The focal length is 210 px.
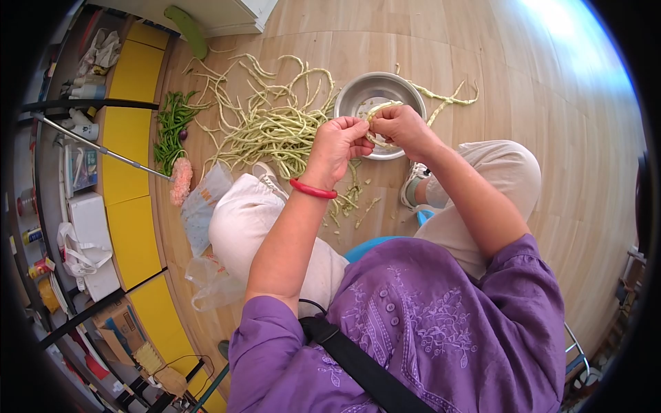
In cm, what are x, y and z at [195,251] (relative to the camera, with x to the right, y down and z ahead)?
(-60.0, 21.3, 79.4)

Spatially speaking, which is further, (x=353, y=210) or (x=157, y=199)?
(x=157, y=199)

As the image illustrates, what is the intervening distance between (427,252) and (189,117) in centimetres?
110.8

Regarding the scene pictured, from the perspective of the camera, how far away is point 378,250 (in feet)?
1.390

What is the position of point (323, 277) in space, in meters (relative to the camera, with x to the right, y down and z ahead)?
(-0.011, 0.142, 0.393)

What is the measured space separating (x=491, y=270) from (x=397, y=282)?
0.503 ft

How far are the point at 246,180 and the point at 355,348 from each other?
0.456 metres

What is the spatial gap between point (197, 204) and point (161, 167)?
40.6 cm

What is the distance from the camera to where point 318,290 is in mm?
377

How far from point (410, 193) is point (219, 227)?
0.529m

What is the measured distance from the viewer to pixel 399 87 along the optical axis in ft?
1.936

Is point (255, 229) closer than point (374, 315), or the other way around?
point (374, 315)

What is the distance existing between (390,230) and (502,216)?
527 mm

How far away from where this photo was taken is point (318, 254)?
1.358ft

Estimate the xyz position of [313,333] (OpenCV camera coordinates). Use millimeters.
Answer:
(-24, 194, 275)

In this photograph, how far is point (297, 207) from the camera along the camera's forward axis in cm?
29.1

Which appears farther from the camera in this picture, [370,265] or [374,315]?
[370,265]

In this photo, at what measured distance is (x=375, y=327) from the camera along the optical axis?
0.727 ft

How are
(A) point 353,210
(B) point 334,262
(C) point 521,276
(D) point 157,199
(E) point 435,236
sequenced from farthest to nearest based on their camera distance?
(D) point 157,199, (A) point 353,210, (B) point 334,262, (E) point 435,236, (C) point 521,276

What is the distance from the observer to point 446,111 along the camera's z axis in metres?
0.613

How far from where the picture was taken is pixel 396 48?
23.44 inches

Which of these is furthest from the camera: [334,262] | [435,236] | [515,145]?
[334,262]

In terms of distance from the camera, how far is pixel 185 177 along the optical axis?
2.557 ft
